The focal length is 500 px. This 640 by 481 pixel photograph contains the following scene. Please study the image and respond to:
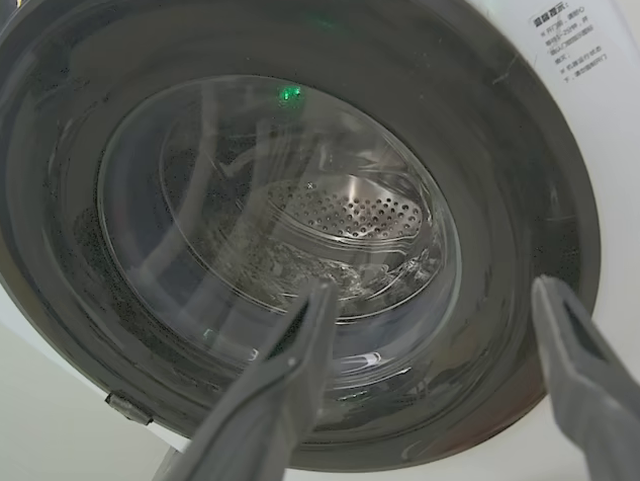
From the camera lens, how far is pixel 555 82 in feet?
0.996

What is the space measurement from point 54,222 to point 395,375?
31.5 cm

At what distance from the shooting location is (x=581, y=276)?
0.317m

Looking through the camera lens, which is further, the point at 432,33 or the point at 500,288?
the point at 500,288

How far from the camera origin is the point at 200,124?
411 millimetres

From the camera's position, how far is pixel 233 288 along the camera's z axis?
53.0 cm

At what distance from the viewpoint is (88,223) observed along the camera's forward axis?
46.0 centimetres

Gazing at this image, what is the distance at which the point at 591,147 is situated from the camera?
31.5 centimetres

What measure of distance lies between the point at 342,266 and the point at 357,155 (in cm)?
12.3

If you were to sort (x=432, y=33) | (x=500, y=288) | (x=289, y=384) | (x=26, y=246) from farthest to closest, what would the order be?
1. (x=26, y=246)
2. (x=500, y=288)
3. (x=432, y=33)
4. (x=289, y=384)

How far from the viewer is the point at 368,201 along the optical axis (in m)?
0.445

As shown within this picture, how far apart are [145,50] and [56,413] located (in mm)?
1147

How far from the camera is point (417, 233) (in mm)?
437

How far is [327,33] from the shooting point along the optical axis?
0.297 metres

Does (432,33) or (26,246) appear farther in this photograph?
(26,246)

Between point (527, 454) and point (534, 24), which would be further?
point (527, 454)

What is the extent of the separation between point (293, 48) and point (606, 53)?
7.57 inches

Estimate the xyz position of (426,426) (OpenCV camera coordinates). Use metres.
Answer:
(0.098, 0.176, 0.454)

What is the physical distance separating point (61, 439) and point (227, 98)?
3.744 ft

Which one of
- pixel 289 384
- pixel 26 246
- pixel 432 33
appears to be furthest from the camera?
pixel 26 246

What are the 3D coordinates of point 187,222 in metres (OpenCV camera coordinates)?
(-0.118, -0.016, 0.490)

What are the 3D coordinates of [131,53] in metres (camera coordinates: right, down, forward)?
(-0.116, -0.117, 0.348)

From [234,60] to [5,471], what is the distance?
1.177m
